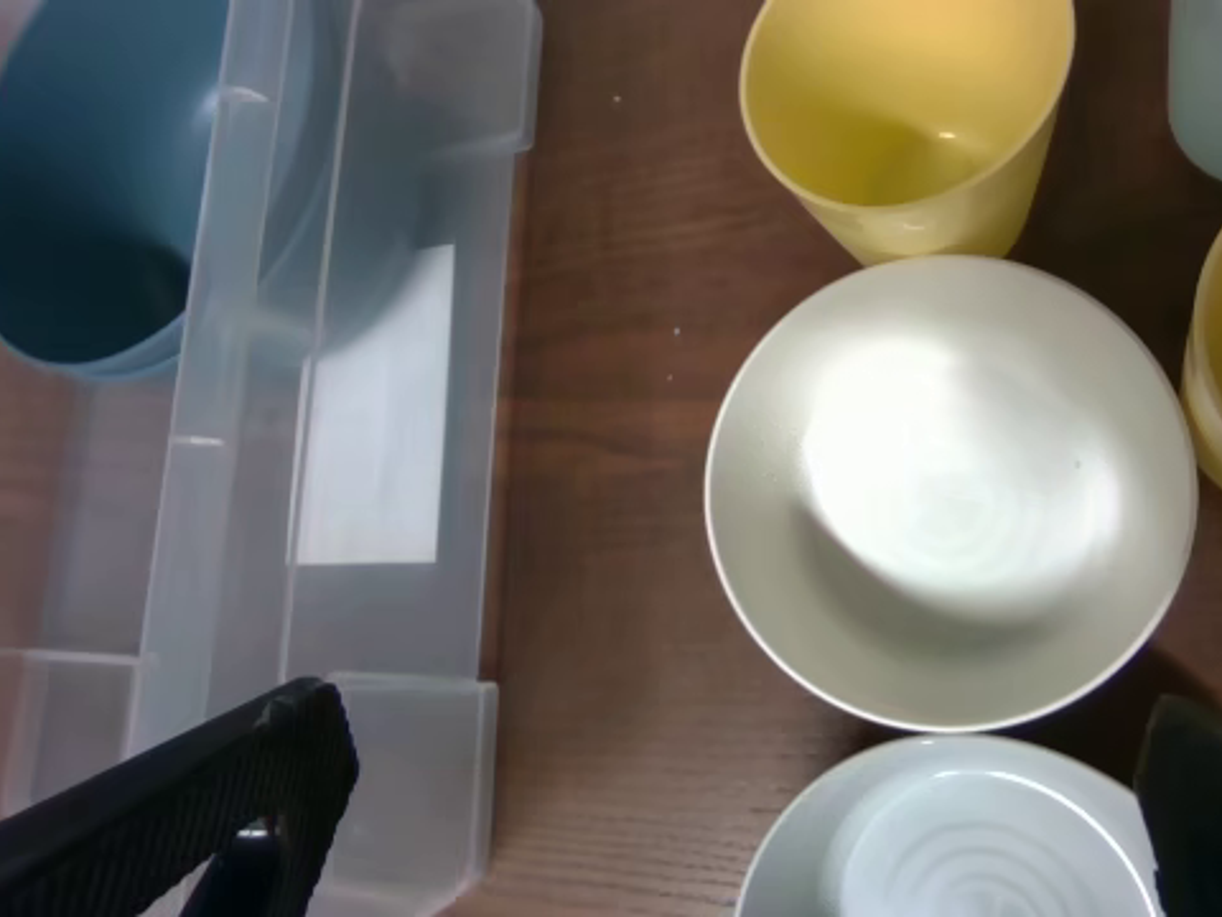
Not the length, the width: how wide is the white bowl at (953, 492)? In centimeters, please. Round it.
The true width of the white bowl at (953, 492) is 12 centimeters.

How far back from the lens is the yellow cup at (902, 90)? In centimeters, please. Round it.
The yellow cup at (902, 90) has a depth from the camera of 24 centimeters.

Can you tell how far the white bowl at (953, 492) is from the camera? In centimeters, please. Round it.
In camera coordinates, the white bowl at (953, 492) has a depth of 25 centimeters.

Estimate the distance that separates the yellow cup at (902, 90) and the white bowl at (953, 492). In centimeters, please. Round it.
The distance from the yellow cup at (902, 90) to the white bowl at (953, 492) is 12 centimeters.

